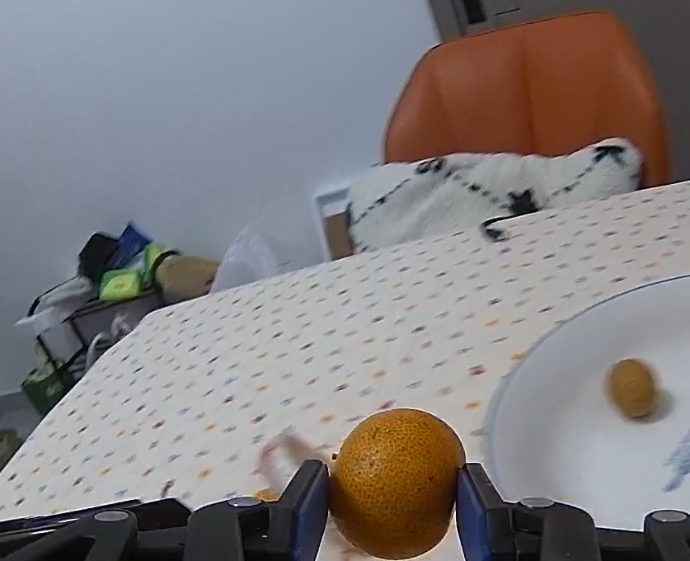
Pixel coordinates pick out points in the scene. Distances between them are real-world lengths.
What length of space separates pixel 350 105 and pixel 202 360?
1.37 metres

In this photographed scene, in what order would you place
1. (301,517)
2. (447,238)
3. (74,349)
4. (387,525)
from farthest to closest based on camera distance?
1. (74,349)
2. (447,238)
3. (387,525)
4. (301,517)

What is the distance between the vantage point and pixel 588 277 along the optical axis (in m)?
0.40

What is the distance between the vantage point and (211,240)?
2010 millimetres

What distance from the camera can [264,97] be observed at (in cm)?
178.2

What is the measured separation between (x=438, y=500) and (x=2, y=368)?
2870 mm

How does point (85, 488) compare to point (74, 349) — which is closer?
point (85, 488)

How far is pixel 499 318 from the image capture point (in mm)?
395

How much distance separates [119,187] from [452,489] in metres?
2.06

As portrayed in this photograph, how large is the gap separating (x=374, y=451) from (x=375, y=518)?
0.01 meters

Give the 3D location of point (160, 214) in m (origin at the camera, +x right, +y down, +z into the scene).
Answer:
(-0.624, -0.226, 2.011)

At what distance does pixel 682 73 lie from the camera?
1481mm

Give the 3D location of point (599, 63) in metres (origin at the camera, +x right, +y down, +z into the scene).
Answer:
(0.372, -0.330, 0.825)

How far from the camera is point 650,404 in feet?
0.81

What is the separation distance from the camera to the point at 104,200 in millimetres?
2030

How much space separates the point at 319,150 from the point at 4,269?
142.5cm

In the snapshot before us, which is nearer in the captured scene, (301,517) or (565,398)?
(301,517)

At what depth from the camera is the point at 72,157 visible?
1984 millimetres

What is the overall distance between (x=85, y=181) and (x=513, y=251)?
6.183ft

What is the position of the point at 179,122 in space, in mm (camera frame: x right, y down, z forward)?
(-527, -502, 1862)

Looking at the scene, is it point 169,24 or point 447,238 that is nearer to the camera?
point 447,238

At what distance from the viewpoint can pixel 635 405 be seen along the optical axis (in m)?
0.24

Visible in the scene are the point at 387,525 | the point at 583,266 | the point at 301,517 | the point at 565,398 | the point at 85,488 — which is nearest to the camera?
the point at 301,517
